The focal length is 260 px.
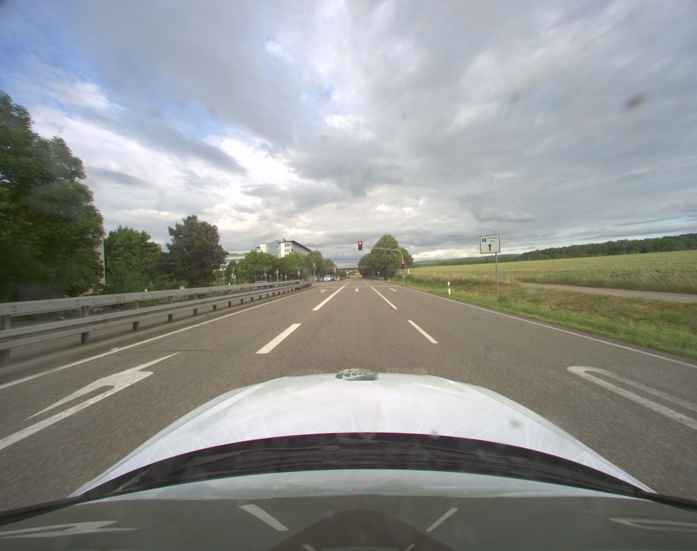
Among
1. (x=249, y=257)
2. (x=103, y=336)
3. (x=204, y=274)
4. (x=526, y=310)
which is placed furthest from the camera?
(x=249, y=257)

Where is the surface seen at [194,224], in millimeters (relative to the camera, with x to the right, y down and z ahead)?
(-17607, -5436, 28961)

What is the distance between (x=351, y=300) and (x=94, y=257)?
2781cm

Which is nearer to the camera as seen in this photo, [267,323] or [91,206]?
[267,323]

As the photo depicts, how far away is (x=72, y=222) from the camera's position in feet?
46.6

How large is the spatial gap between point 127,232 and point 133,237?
4.76 ft

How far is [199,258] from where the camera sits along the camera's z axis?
29.7 metres

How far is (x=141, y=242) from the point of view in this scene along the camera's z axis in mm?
47127

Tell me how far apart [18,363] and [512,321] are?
1126 centimetres

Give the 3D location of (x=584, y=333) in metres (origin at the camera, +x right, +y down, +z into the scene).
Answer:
(5.65, 1.43, 6.37)

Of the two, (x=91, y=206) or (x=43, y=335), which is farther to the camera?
(x=91, y=206)

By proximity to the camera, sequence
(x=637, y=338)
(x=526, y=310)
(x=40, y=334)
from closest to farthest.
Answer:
(x=40, y=334) → (x=637, y=338) → (x=526, y=310)

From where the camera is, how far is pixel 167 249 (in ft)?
98.4

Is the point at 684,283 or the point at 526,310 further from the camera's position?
the point at 684,283

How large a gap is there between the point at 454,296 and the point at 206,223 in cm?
2914

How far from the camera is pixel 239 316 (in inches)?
399

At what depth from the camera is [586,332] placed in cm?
649

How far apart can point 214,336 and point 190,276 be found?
85.0 feet

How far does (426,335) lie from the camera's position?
6.41m

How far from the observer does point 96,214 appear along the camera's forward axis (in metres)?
16.0

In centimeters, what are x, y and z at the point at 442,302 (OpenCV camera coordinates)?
(467, 150, 1370)

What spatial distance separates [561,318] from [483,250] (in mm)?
6356

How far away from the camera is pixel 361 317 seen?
930cm
